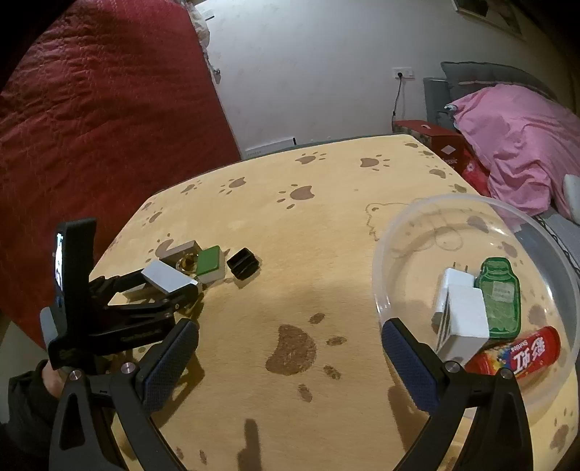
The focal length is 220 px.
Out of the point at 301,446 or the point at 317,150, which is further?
the point at 317,150

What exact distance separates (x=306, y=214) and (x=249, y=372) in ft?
0.669

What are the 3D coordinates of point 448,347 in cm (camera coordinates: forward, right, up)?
(10.7, 9.9, -5.8)

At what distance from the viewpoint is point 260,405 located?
0.139 m

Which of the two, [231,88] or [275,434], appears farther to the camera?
[231,88]

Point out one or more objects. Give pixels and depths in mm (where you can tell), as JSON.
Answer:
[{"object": "clear bowl", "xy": [410, 225]}, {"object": "white charger", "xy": [458, 315], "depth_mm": 109}, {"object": "red tube", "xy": [518, 355]}]

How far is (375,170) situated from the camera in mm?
334

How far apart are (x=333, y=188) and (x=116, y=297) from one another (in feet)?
1.282

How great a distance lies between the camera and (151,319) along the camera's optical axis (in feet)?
0.487

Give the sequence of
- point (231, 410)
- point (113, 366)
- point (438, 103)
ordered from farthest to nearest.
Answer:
point (438, 103), point (113, 366), point (231, 410)

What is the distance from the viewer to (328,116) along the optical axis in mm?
1414

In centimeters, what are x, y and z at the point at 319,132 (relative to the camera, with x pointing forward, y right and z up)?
(151.4, 21.6, 93.9)

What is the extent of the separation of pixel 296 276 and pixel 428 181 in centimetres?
25.1

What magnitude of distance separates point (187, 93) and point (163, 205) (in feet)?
2.971

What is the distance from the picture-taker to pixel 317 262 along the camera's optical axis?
8.95 inches

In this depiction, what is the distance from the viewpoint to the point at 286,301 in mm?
203

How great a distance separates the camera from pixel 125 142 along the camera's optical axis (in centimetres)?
52.4

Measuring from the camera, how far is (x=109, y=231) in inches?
18.16
